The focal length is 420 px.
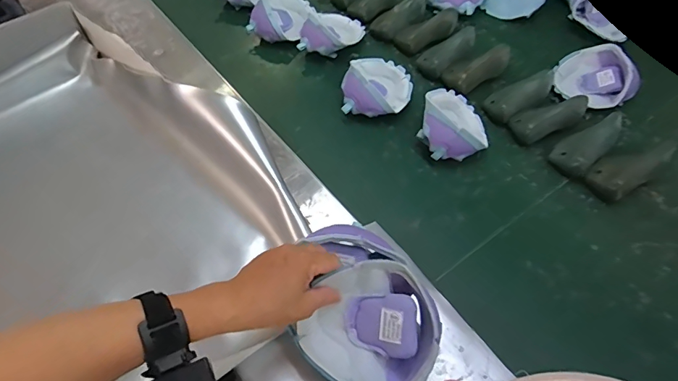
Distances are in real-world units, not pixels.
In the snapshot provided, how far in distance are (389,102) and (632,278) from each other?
458 millimetres

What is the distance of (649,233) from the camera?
0.624 metres

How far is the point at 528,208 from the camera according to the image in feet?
2.130

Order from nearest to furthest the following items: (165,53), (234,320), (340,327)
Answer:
(234,320) < (340,327) < (165,53)

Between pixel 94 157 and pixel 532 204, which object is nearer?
pixel 532 204

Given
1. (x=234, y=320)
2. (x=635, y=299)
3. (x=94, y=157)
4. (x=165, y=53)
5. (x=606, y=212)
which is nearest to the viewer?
(x=234, y=320)

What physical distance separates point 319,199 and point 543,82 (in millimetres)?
456

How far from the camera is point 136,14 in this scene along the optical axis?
955 mm

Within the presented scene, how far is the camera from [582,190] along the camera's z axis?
0.670 m

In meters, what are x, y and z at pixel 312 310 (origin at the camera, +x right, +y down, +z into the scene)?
(-0.027, 0.121, 0.429)

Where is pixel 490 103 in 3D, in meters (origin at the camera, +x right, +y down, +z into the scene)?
(0.271, -0.157, 0.762)

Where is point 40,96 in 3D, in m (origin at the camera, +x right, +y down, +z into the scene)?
(-0.533, -0.167, 0.758)

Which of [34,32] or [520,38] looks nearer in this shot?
[34,32]

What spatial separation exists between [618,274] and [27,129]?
965 millimetres

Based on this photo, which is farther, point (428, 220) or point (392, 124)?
point (392, 124)

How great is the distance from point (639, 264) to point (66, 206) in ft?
2.821

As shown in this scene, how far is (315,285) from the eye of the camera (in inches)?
18.47

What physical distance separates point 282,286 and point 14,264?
1.602 ft

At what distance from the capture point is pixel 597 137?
2.235 feet

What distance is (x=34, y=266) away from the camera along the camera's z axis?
2.079 feet

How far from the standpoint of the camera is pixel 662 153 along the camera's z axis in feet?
2.102

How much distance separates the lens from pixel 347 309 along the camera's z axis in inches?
18.76

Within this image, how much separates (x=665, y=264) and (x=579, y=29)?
547 mm
